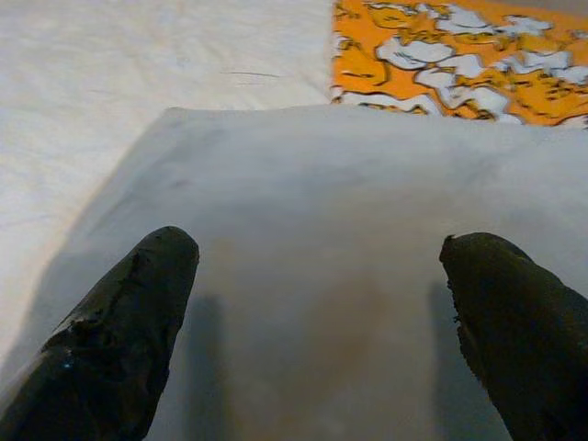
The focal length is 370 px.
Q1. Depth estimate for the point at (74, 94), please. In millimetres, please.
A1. 472 millimetres

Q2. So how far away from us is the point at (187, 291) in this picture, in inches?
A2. 3.6 inches

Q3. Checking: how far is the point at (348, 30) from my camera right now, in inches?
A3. 28.3 inches

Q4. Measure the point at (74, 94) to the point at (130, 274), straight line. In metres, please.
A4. 0.497 metres

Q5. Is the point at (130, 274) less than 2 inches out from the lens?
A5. No

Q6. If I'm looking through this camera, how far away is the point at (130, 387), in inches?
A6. 2.5 inches

